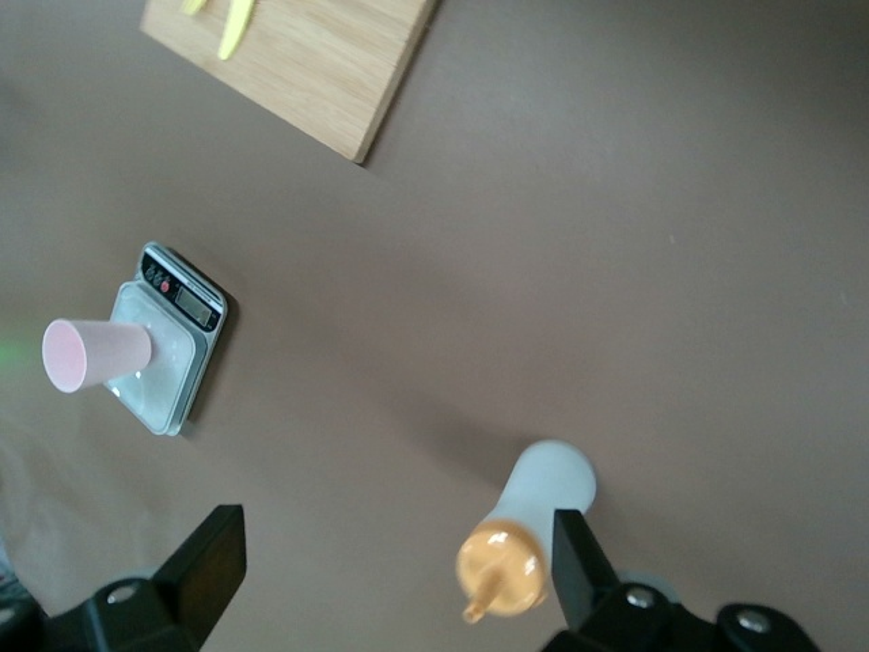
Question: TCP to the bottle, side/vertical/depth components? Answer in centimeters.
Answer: 5.3cm right / 9.4cm down / 13.8cm forward

